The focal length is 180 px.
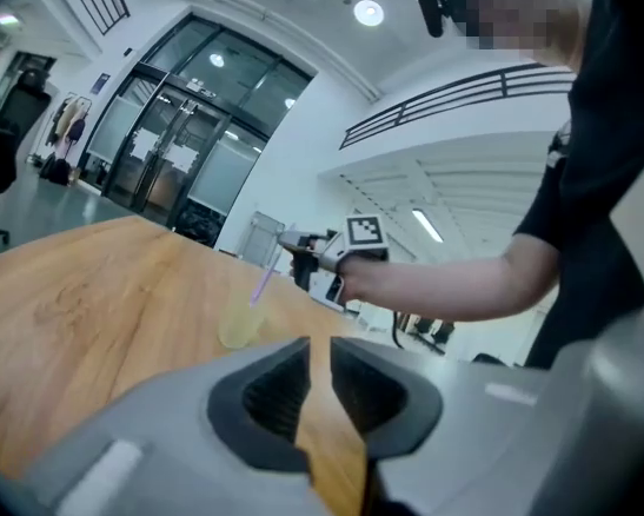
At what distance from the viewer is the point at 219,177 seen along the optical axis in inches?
104.58

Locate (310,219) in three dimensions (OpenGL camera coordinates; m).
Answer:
(-0.219, 0.727, -3.301)

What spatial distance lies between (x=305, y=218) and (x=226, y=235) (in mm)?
1443

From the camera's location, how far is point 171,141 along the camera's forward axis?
206.3 centimetres

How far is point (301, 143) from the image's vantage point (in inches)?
112.86

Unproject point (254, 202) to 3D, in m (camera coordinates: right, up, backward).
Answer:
(-1.135, 0.952, -2.804)

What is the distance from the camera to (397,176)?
2.469 metres

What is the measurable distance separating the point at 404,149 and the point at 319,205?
1.960m

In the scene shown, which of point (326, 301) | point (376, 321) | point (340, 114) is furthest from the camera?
point (376, 321)

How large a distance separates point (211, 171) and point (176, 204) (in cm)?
84.0

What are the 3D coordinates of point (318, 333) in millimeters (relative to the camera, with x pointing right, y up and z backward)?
(-9, -231, -517)

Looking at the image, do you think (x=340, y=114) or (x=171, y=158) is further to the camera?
(x=340, y=114)

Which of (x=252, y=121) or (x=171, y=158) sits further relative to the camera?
(x=252, y=121)

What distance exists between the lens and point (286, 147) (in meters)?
2.786

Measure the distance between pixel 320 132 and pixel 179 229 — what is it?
3017mm

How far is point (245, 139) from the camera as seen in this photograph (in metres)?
2.662

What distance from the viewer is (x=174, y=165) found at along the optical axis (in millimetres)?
2220

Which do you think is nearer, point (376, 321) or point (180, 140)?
point (180, 140)

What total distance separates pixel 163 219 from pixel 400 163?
3719 millimetres

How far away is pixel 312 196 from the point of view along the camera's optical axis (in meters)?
3.201

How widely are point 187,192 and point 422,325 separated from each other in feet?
21.446

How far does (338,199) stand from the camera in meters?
3.451

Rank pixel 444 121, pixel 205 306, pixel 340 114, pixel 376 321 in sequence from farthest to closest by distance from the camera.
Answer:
pixel 376 321 > pixel 340 114 > pixel 444 121 > pixel 205 306
